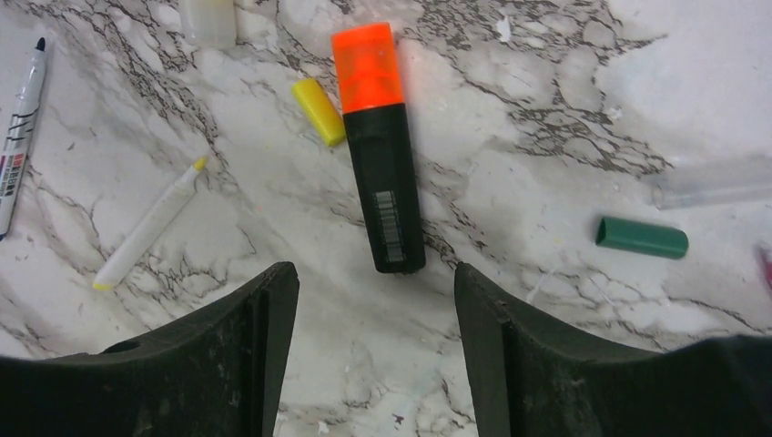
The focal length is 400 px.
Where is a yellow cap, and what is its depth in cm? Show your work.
Pixel: (319, 111)
Edge pixels: (299, 80), (340, 142)
Size in the image = √((340 - 299)² + (142 - 80)²) = 74 px
Physical size ≈ 3.2 cm
Distance from the camera = focal length × physical size / size in the image = 400 × 3.2 / 74 = 17.3 cm
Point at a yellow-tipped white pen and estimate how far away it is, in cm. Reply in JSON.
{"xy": [150, 227], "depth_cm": 21.8}
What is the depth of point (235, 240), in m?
0.21
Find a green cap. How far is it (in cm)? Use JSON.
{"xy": [641, 237], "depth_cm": 15.5}
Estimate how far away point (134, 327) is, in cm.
24.4
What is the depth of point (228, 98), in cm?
19.4
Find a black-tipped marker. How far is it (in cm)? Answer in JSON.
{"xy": [20, 137], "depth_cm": 22.4}
